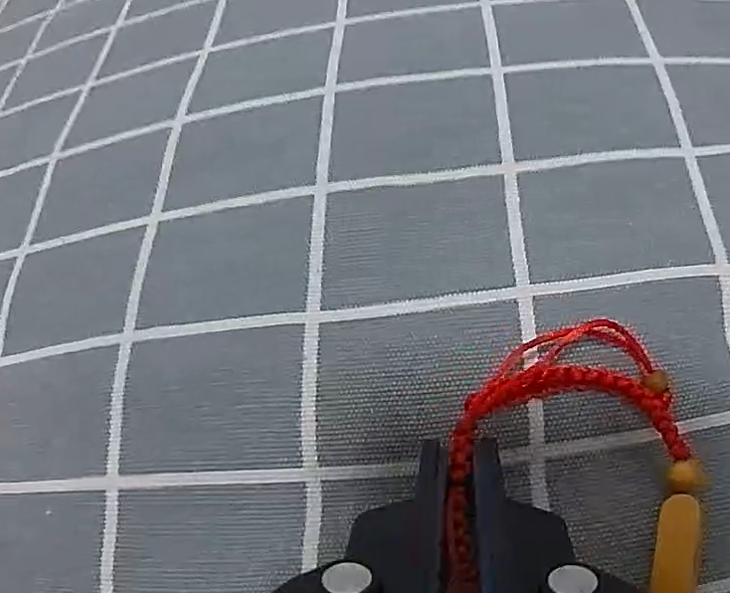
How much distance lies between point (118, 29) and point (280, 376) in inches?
6.91

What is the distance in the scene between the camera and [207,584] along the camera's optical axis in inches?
4.64

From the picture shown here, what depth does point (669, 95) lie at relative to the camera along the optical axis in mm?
155

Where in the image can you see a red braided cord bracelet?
(572, 379)

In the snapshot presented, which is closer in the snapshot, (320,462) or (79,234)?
(320,462)

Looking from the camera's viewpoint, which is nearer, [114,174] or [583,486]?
[583,486]

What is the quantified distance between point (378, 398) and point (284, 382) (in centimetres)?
2.2

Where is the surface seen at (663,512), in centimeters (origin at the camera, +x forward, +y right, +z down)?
(10.1, 5.6, 4.2)

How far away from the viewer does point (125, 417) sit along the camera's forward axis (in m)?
0.14

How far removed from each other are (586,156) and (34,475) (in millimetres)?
165

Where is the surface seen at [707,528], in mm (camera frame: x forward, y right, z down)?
(102, 67, 47)

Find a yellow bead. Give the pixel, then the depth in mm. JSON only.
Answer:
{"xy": [677, 546], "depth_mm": 96}

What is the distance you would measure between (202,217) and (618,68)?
12.8cm

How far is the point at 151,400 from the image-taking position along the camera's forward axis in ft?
0.46

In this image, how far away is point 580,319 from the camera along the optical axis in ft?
0.43

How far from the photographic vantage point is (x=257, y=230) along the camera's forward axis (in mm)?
158

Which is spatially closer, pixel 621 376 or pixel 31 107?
pixel 621 376

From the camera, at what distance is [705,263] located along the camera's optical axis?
0.13 m

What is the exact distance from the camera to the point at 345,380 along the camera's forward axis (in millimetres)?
134
